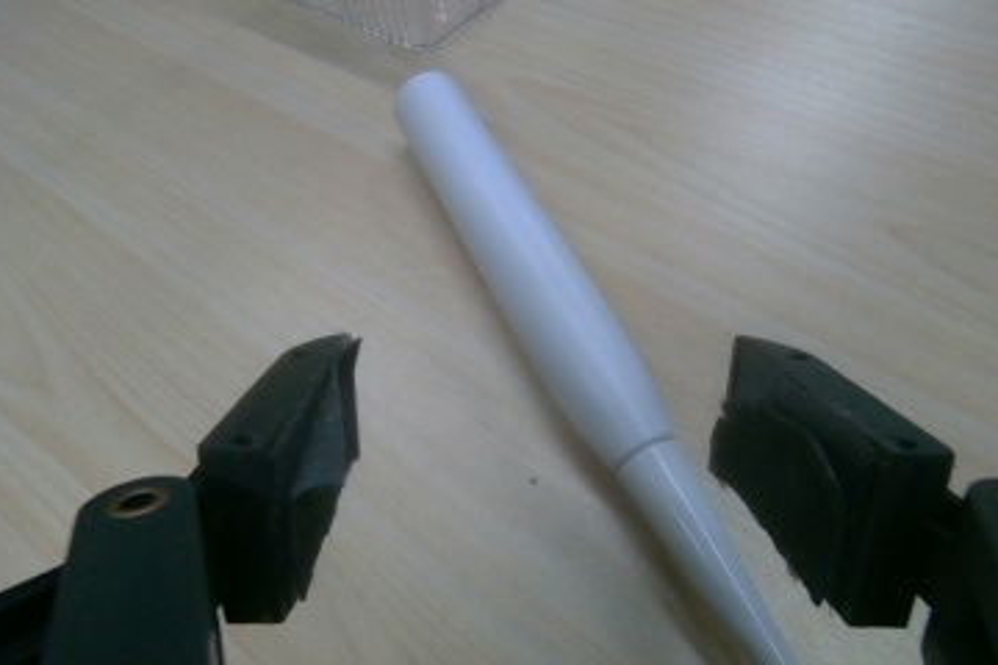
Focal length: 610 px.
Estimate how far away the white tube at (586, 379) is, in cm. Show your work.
Real size ≈ 2.3 cm
Edges: (557, 397), (633, 351)
Size in pixels = √((633 − 557)² + (397 − 351)²) = 89 px
Depth = focal length × real size / size in pixels = 610 × 2.3 / 89 = 15.8 cm
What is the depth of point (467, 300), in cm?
18.4
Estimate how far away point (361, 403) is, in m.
0.168
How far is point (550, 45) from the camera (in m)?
0.255
